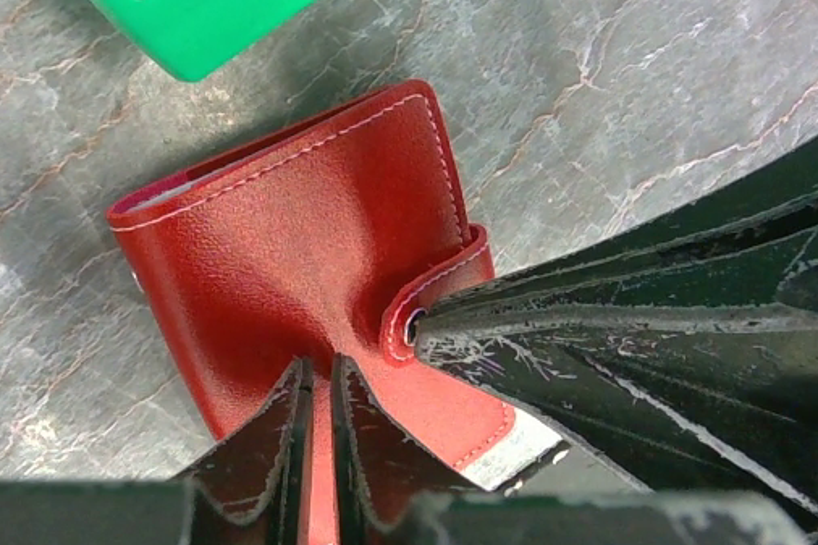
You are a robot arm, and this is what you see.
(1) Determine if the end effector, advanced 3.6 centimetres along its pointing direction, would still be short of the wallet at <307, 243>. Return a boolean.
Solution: False
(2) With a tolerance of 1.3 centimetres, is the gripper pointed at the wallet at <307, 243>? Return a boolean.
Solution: False
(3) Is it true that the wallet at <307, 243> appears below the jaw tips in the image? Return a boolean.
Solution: False
